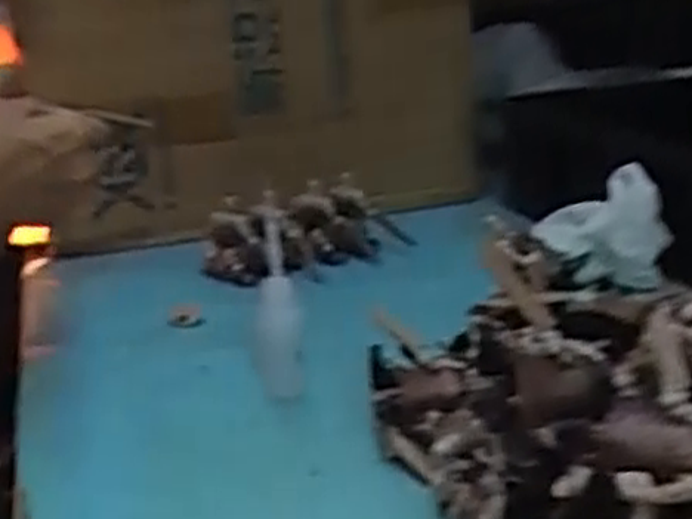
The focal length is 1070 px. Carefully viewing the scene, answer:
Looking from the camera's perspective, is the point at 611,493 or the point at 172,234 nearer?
the point at 611,493

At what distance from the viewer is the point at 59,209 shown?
0.822 meters

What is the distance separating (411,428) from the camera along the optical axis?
511 mm

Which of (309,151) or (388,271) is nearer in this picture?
(388,271)

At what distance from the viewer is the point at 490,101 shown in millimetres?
888

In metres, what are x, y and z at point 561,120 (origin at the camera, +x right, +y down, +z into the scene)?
(0.176, -0.114, 0.881)

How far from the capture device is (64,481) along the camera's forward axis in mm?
648

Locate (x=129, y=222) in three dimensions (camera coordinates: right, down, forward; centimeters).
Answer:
(-17.3, -2.9, 84.8)

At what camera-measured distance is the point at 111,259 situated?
0.833 m

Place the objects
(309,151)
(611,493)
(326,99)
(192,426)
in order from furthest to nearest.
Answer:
(309,151) → (326,99) → (192,426) → (611,493)

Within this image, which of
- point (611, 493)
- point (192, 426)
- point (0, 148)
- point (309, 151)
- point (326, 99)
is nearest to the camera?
point (611, 493)

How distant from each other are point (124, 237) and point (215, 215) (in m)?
0.099

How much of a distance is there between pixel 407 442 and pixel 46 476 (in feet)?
0.853

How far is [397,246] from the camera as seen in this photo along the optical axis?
0.820m

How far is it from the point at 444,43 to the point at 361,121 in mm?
134

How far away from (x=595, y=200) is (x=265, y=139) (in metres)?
0.256

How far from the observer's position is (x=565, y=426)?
1.299ft

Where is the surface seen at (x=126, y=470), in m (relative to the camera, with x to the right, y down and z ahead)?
(-0.133, 0.128, 0.645)

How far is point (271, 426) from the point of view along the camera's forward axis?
60.2 cm

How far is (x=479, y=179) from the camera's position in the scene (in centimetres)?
92.5

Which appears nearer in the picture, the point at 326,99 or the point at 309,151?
the point at 326,99

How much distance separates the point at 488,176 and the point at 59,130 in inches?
16.95

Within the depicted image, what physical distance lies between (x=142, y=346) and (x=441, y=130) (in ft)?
1.126
